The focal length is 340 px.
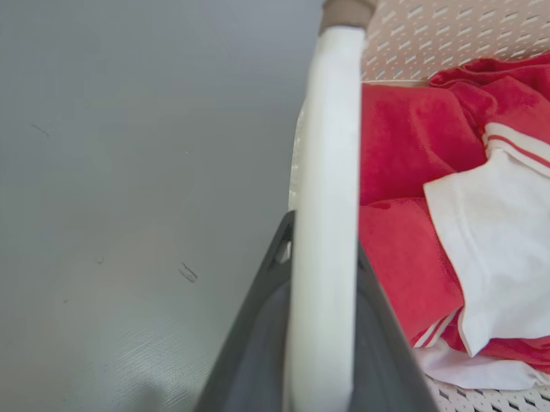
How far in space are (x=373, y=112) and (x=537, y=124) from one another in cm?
7.8

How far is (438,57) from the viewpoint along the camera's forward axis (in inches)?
6.46

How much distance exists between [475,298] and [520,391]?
7.6 centimetres

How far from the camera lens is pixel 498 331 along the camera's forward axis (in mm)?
166

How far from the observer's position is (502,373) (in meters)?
0.173

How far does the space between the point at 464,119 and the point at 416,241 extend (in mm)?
61

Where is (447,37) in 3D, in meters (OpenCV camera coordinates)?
(0.082, -0.081, 0.152)

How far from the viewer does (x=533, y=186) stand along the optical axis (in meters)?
0.141

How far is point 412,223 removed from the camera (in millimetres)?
144

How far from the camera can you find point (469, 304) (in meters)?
0.152

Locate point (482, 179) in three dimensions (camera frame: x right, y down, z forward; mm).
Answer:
(89, -12, 138)

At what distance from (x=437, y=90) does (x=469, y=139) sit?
0.027 meters

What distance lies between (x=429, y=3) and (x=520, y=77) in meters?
0.070

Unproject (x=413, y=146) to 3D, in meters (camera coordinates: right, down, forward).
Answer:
(0.062, -0.027, 0.147)

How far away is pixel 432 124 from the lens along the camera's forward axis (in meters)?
0.148

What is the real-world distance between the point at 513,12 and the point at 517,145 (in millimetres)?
62

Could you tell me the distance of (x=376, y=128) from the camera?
0.153 metres

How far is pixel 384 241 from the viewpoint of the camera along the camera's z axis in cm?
14.3
